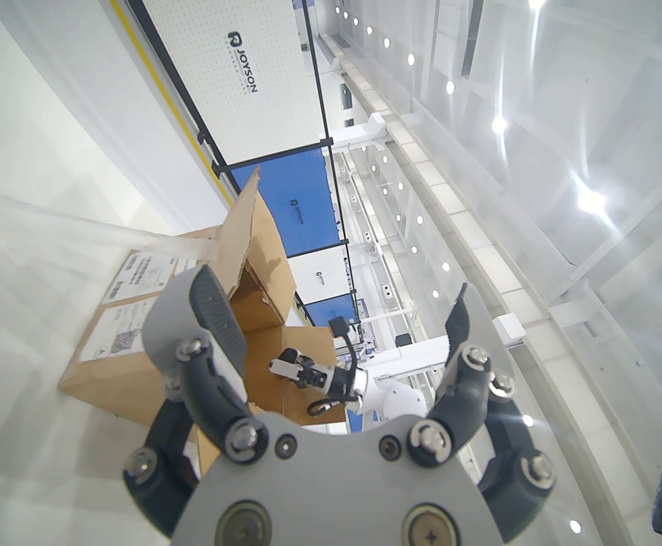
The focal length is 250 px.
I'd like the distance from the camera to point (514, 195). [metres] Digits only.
4.41
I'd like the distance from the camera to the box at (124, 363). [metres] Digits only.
0.25
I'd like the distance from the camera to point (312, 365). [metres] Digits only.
0.44
